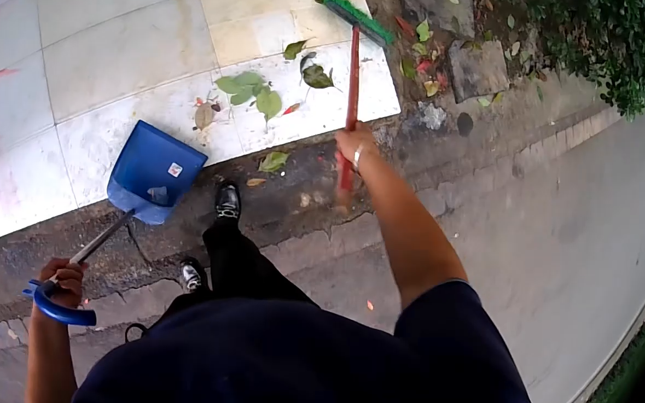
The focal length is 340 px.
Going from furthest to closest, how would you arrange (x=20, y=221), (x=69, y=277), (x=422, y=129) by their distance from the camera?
(x=422, y=129) → (x=20, y=221) → (x=69, y=277)

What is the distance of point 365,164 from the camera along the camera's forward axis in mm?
482

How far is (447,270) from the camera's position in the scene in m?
0.353

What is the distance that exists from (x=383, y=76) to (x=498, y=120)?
26.23 inches

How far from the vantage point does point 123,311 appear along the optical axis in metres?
1.080

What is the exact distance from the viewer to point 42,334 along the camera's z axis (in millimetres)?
296

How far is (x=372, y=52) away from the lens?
1141mm

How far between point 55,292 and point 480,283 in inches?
76.75

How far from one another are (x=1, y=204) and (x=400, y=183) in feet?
4.087

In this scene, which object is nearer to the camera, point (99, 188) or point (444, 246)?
point (444, 246)

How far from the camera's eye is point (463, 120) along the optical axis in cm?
134.6

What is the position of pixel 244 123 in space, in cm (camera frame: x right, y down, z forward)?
(-24.3, -24.8, 102.9)

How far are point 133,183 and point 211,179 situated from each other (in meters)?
0.257

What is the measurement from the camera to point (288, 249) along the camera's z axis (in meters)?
1.268

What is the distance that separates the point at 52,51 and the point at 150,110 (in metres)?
0.441

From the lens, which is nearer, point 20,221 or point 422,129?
point 20,221

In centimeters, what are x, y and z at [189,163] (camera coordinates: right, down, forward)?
(-40.0, -11.7, 96.0)

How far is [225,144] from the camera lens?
1020 mm

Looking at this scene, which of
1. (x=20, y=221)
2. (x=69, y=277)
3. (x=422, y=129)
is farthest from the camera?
(x=422, y=129)

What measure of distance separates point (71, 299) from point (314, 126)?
897mm

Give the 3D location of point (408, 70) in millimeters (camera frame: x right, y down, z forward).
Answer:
(351, -504, 1223)

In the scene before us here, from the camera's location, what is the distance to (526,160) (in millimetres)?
1671

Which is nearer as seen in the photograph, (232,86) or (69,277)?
(69,277)
